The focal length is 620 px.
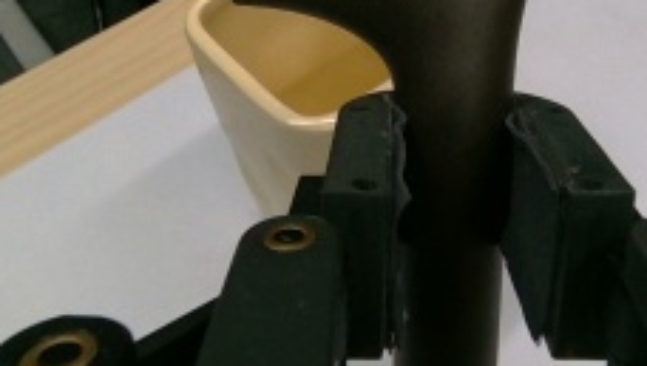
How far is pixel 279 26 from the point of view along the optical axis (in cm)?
23.6

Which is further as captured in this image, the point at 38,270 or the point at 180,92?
the point at 180,92

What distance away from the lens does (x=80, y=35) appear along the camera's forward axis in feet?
4.726

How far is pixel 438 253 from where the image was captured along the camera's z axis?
0.100m

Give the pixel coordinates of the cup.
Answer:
[279, 97]

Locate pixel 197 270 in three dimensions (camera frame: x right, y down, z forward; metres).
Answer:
(-0.053, 0.038, 0.280)

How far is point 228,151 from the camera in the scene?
12.54 inches

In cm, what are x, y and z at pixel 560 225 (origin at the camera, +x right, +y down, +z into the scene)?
(3.0, 0.5, 7.6)

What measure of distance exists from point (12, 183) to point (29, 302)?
75 mm

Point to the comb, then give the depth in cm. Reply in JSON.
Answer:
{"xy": [452, 75], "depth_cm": 9.3}

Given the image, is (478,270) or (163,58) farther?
(163,58)

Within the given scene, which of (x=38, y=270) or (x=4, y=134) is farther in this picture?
(x=4, y=134)

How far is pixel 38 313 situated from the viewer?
282 mm

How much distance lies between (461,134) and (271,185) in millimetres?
138

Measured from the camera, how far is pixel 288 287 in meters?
0.067

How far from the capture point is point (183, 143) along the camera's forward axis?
1.074 feet

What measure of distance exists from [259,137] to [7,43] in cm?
142.0

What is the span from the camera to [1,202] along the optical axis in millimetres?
325

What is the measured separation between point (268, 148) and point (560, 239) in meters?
0.135
